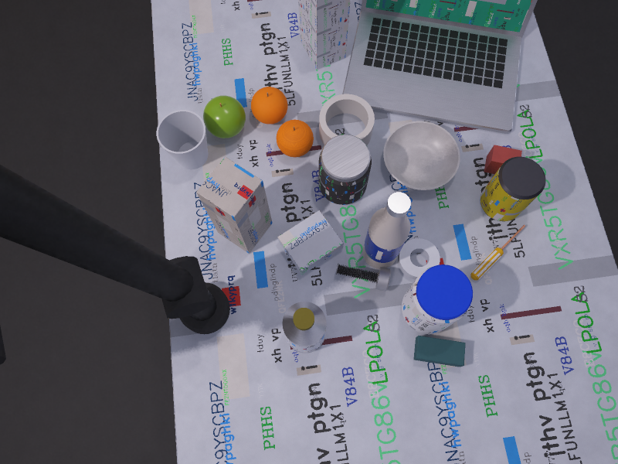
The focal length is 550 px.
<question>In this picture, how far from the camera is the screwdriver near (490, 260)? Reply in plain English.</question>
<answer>The camera is 92 cm from the screwdriver near (490, 260).</answer>
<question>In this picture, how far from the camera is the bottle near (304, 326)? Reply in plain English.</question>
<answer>The camera is 76 cm from the bottle near (304, 326).</answer>
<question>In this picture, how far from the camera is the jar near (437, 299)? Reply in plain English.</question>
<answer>The camera is 77 cm from the jar near (437, 299).</answer>
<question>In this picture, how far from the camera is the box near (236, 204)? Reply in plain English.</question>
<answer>The camera is 77 cm from the box near (236, 204).</answer>
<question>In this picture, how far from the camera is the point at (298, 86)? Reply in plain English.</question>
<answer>The camera is 105 cm from the point at (298, 86).</answer>
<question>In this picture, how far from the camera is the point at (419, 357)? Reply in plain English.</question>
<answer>The camera is 86 cm from the point at (419, 357).</answer>
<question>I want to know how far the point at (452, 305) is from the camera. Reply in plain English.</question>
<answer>The camera is 77 cm from the point at (452, 305).</answer>
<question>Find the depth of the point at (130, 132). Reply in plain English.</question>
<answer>182 cm.</answer>
